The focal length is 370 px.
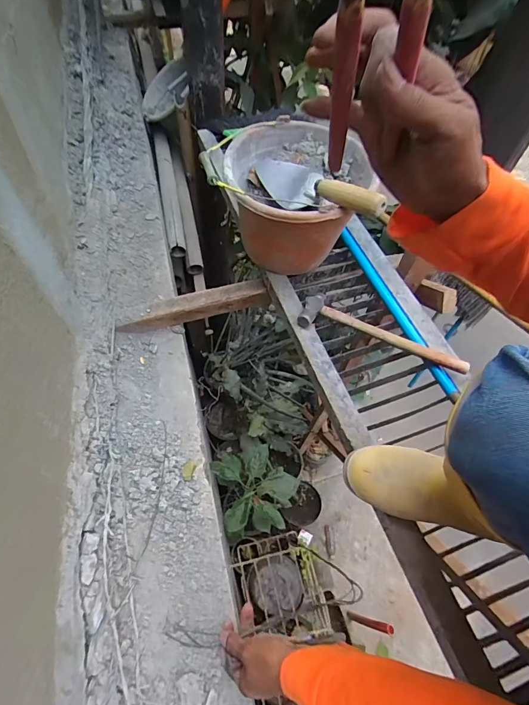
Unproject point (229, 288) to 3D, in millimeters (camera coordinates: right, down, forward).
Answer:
(-78, -142, 797)

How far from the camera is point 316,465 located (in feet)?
8.45

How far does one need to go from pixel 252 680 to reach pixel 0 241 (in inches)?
24.09

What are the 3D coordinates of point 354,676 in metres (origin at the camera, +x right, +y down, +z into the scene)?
(0.091, 0.330, 0.393)

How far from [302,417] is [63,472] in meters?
1.62

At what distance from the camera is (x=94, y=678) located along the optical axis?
1.491ft

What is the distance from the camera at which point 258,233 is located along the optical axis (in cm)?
68.7

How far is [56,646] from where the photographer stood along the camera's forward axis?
1.302 ft

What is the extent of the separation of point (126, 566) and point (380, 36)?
65.6 cm

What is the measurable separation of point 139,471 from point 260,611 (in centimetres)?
96.8

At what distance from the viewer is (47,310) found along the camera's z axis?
1.680 feet

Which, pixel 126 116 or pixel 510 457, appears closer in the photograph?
pixel 510 457

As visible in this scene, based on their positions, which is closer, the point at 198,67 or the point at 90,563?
the point at 90,563

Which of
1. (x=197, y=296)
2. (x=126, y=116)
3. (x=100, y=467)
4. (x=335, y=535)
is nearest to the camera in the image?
(x=100, y=467)

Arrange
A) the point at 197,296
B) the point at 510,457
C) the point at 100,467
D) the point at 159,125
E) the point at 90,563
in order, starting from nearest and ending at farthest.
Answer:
the point at 510,457
the point at 90,563
the point at 100,467
the point at 197,296
the point at 159,125

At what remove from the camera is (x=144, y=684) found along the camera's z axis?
19.01 inches

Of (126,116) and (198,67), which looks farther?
(126,116)

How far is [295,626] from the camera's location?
1275mm

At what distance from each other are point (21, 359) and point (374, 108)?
42.9cm

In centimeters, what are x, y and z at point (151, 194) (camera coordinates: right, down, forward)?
(-32.0, -44.4, 100.7)

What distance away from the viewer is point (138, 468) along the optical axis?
632 millimetres

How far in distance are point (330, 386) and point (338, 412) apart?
0.05 metres

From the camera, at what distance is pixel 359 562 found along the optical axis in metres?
2.37
